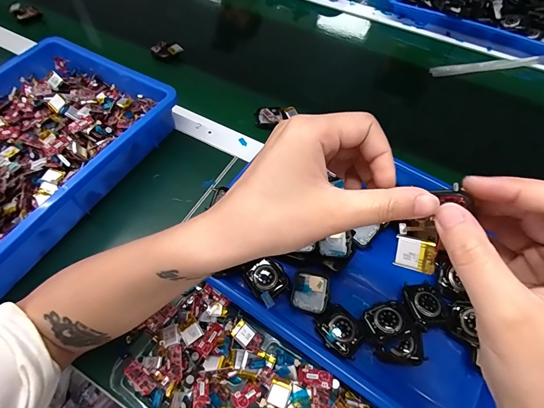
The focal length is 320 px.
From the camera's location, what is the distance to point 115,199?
0.408m

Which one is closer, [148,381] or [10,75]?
[148,381]

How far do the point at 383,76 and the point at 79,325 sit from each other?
1134 millimetres

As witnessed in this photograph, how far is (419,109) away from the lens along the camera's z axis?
1.096m

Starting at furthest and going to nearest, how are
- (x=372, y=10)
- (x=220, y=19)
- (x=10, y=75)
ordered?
(x=220, y=19)
(x=372, y=10)
(x=10, y=75)

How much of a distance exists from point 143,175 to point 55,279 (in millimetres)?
188

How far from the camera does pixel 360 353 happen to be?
297mm

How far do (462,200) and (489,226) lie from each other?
40 millimetres

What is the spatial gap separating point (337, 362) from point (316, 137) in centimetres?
22.2

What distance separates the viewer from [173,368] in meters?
0.286

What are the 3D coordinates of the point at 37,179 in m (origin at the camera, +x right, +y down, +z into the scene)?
(-0.280, -0.029, 0.380)

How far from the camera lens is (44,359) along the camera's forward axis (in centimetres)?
23.4

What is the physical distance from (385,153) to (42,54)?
563mm

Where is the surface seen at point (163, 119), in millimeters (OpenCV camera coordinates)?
(-143, -110, 419)

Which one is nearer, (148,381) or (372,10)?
(148,381)

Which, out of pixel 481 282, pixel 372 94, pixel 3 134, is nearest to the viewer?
pixel 481 282

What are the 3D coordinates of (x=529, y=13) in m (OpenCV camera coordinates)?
(0.465, -0.343, 0.576)

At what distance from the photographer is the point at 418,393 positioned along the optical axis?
0.939ft

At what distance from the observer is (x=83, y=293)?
0.764 feet

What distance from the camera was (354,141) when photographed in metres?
0.177

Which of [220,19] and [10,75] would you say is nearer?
[10,75]

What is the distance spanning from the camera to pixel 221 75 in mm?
1621
